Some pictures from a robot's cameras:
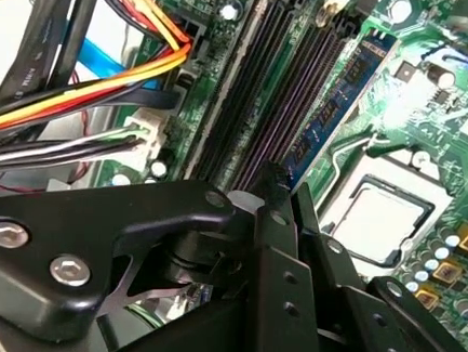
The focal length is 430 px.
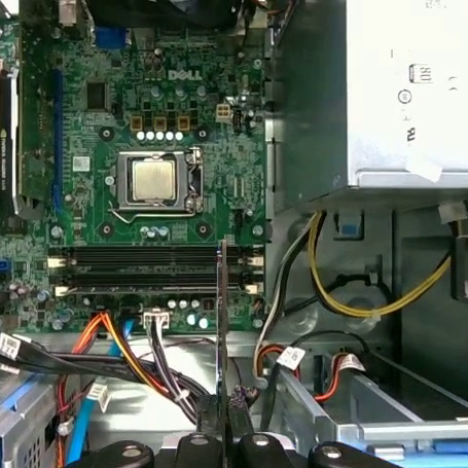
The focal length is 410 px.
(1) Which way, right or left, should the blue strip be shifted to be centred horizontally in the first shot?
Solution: left
